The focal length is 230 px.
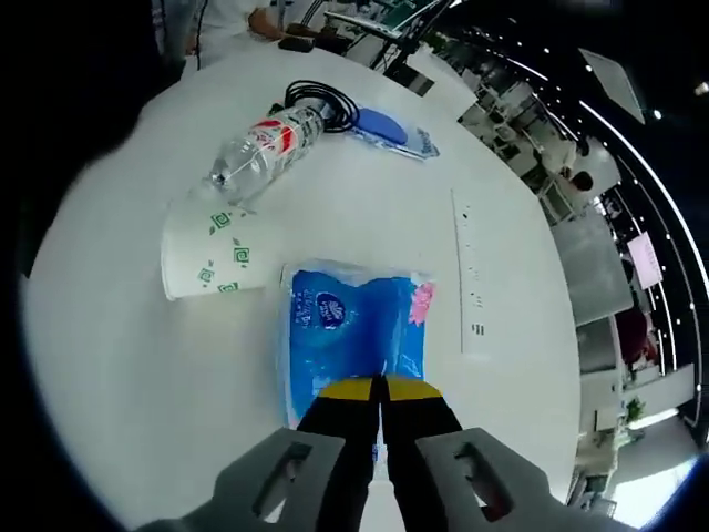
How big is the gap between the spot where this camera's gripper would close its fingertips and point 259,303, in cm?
12.1

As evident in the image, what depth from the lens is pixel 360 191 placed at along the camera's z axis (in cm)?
28.6

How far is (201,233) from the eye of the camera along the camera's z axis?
0.112 metres

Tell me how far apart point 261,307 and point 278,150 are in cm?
14.2

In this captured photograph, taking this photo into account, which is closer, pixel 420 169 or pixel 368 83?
pixel 420 169

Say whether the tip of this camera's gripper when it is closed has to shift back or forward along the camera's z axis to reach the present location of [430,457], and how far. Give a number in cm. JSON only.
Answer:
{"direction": "back", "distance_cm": 7.8}

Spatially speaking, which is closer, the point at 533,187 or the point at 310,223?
the point at 310,223

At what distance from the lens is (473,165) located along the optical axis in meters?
0.533

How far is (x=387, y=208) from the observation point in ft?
0.969

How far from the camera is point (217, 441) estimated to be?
114 millimetres

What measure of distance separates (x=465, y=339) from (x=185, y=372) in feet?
0.992

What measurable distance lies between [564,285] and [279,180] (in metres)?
0.866

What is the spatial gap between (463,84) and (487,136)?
2.261 metres

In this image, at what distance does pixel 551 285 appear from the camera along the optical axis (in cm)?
53.1

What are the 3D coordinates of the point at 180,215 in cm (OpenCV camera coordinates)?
(-11.8, -3.3, 10.3)

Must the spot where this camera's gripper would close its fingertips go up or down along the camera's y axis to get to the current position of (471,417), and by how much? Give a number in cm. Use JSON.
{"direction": "down", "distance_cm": 12.7}

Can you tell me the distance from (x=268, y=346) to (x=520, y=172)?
441.2cm

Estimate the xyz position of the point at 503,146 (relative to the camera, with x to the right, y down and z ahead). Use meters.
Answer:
(2.429, -2.336, 3.534)

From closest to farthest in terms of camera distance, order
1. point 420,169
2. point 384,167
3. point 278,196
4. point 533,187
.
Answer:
point 278,196, point 384,167, point 420,169, point 533,187

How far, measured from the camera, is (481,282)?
0.339 m

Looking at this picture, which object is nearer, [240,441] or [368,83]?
[240,441]

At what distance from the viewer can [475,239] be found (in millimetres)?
378

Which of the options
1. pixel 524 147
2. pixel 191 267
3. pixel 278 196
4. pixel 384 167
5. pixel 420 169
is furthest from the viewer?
pixel 524 147

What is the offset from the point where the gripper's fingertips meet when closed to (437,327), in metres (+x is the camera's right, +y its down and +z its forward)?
(0.060, 0.011, 0.133)

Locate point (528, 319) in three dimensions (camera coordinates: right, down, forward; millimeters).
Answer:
(302, 97, 385)

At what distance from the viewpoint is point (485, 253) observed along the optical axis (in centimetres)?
37.9

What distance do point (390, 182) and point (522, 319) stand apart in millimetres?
336
